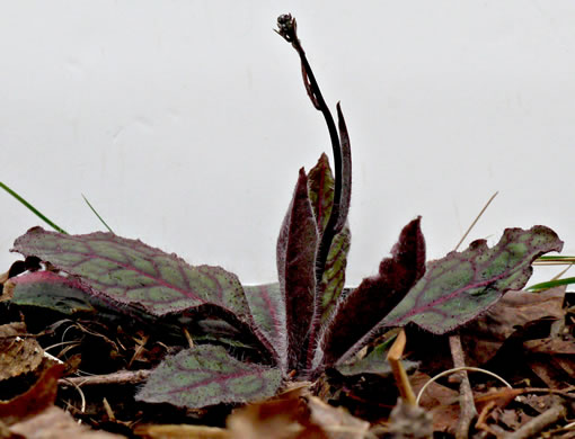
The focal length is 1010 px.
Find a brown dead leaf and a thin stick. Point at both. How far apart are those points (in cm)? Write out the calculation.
Brown dead leaf: at (509, 321), depth ≈ 32.2 cm
Thin stick: at (108, 378), depth ≈ 29.8 cm
Offset across the image ≈ 12.4 cm
Depth offset = 32.2 − 29.8 = 2.4 cm
Distance = √(offset across the image² + depth offset²) = √(12.4² + 2.4²) = 12.6 cm
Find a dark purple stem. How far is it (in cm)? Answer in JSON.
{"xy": [334, 135], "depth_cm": 28.3}
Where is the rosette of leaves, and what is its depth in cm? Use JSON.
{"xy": [300, 290], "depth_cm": 30.6}
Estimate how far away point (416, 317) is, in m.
0.308
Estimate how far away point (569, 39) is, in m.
0.428
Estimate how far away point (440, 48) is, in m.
0.424
